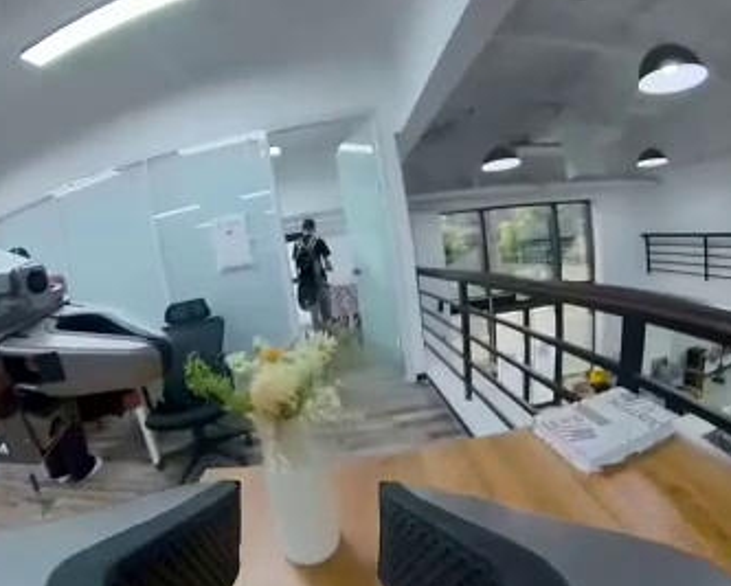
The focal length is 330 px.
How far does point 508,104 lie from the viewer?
4701 mm

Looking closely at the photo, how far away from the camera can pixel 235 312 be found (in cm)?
281.3

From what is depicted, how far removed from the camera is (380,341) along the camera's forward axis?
11.290ft

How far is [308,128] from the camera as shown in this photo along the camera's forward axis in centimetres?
279.1

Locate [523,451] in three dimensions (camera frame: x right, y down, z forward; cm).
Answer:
(32.1, 30.7, 59.9)

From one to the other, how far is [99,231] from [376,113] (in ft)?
9.176

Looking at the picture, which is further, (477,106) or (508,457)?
(477,106)

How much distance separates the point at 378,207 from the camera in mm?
2948

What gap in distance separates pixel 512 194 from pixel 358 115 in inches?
166.61

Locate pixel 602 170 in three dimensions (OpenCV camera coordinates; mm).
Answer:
(3877, -2012, 4808)

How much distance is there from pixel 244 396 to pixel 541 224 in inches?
280.42

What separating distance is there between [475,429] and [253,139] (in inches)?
111.11

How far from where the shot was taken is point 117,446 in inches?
83.83

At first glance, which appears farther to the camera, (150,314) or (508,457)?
(150,314)

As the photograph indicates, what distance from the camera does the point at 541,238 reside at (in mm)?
6353

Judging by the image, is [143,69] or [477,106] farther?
[477,106]

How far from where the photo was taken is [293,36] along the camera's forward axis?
8.355 feet

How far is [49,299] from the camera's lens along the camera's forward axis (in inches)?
7.52

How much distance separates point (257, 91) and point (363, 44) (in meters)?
1.020

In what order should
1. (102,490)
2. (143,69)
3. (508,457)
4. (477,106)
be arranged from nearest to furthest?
(508,457), (102,490), (143,69), (477,106)

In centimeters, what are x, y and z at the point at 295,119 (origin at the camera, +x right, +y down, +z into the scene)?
(-57.5, -151.3, 267.7)

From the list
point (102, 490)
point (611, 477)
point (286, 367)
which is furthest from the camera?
point (102, 490)

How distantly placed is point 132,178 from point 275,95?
152.0cm
